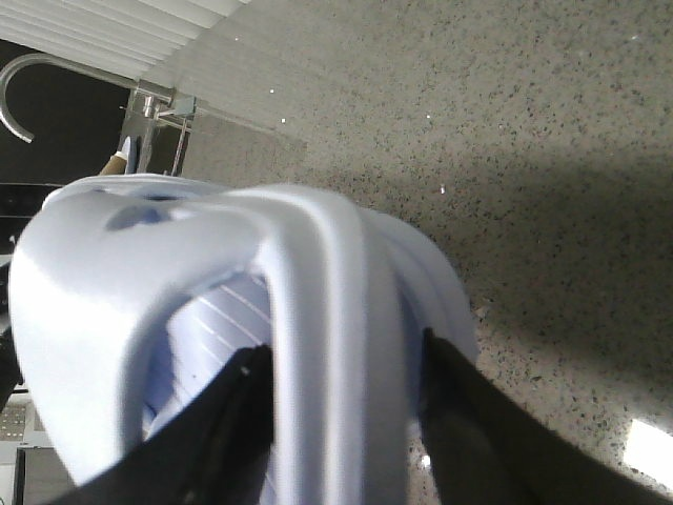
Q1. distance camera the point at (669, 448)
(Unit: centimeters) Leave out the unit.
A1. 23.0

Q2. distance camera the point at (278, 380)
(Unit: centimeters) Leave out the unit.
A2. 10.6

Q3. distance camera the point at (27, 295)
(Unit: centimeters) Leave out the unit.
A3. 16.4

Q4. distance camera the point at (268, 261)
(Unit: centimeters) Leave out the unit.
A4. 11.6

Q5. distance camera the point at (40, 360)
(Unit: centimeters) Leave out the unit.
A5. 16.3

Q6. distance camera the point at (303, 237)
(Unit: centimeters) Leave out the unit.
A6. 11.8

